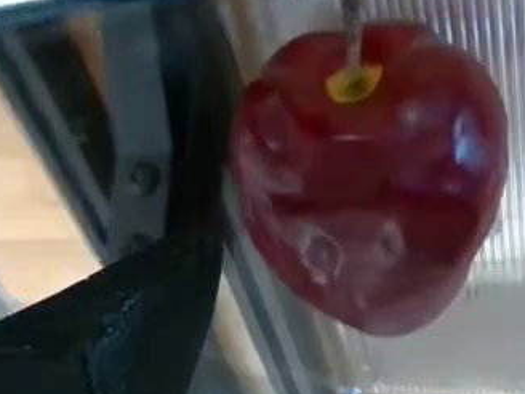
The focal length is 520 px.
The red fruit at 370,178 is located 1.2 cm from the end effector's fingertips.
